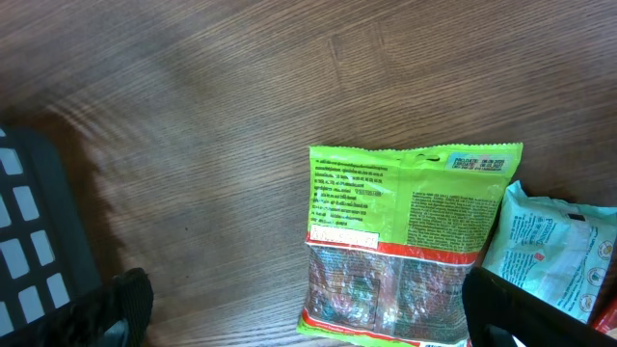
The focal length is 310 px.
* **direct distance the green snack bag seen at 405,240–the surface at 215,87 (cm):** 19
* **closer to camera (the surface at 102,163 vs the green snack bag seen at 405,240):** green snack bag seen at 405,240
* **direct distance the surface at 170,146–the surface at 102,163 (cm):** 7
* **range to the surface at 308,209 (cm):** 24
